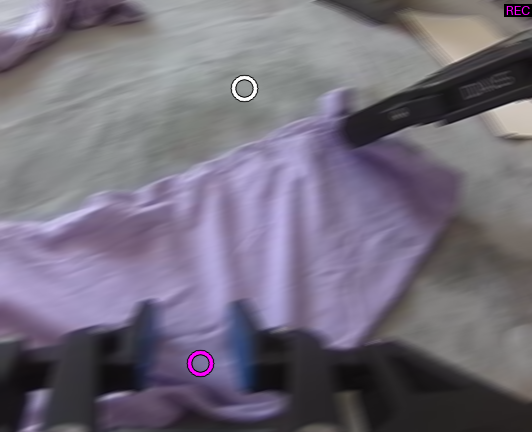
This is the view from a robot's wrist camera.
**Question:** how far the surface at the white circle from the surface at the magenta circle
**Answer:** 20.3 centimeters.

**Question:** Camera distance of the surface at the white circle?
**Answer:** 29.8 centimeters.

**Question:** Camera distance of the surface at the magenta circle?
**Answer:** 15.8 centimeters.

